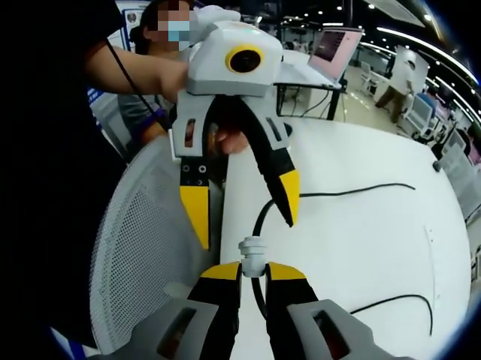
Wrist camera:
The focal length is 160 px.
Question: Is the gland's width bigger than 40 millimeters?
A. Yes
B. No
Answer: B. No

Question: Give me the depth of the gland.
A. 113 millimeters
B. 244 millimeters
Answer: A. 113 millimeters

